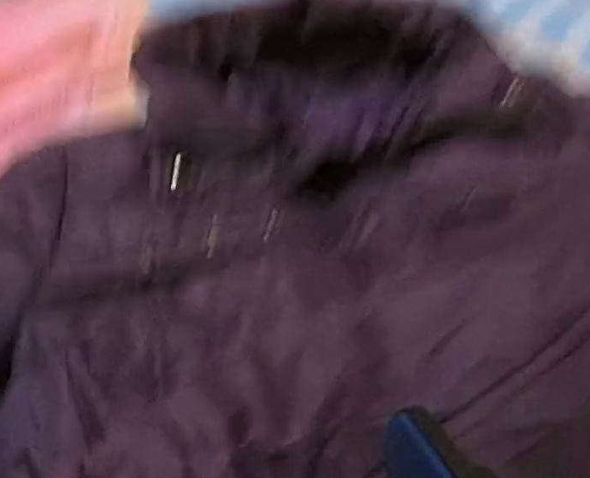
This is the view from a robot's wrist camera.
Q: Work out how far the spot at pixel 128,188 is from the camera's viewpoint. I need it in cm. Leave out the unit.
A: 26.0
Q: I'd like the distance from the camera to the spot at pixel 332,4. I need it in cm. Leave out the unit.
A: 34.5
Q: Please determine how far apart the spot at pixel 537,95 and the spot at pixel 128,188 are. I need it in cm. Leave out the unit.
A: 23.4
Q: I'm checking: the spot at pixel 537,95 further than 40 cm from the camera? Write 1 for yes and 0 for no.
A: 0
